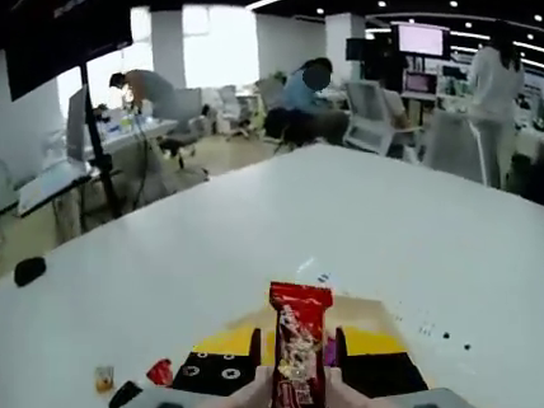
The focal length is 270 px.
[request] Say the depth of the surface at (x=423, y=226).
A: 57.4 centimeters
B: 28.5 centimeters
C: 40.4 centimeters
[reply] C: 40.4 centimeters
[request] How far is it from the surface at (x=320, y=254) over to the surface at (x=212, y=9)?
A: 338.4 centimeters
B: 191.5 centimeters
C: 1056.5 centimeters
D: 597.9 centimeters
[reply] D: 597.9 centimeters
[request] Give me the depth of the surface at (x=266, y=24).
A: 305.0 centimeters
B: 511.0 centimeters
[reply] B: 511.0 centimeters
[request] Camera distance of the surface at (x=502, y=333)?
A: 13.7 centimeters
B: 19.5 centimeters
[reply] B: 19.5 centimeters
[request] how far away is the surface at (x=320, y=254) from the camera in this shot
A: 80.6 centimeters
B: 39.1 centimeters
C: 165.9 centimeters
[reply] B: 39.1 centimeters
